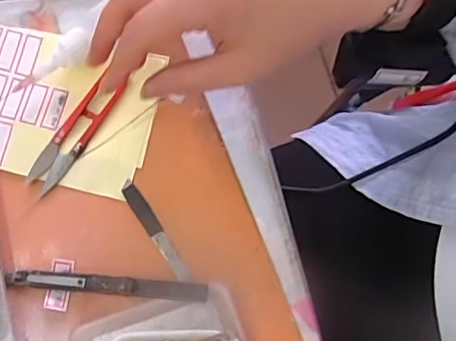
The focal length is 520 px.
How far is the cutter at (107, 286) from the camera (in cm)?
33.3
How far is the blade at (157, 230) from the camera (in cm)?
34.3
